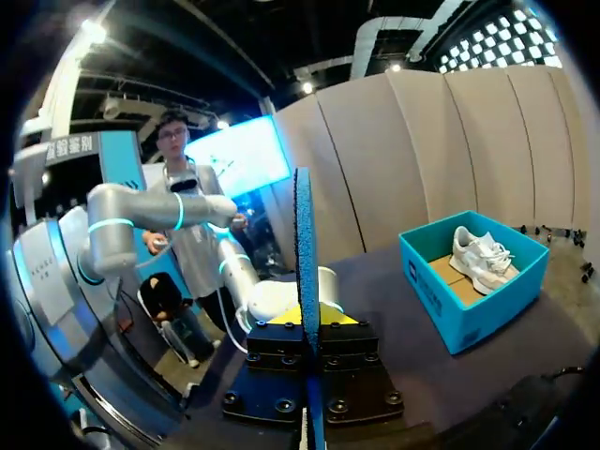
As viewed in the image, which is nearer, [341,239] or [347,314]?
[347,314]

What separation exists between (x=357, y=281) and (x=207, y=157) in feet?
5.24

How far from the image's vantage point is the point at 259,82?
3930mm

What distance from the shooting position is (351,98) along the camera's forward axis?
1438mm

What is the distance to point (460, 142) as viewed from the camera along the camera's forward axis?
142.1 centimetres

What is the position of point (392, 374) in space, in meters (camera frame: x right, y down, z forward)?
(0.159, 0.291, 0.298)

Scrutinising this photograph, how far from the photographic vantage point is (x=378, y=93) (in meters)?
1.34

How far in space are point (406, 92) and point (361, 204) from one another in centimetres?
114.4

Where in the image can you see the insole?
(306, 234)

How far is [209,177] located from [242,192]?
0.83m

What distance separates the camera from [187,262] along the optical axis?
81.5 centimetres

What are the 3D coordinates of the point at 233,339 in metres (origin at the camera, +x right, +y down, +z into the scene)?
(-0.256, 0.352, 0.529)

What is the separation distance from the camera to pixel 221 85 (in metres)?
3.68

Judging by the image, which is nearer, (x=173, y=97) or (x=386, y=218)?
(x=386, y=218)

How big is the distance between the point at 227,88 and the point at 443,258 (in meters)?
5.78

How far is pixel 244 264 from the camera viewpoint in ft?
1.69

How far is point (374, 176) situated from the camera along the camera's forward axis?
1635 millimetres

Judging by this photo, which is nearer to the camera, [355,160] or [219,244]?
[219,244]
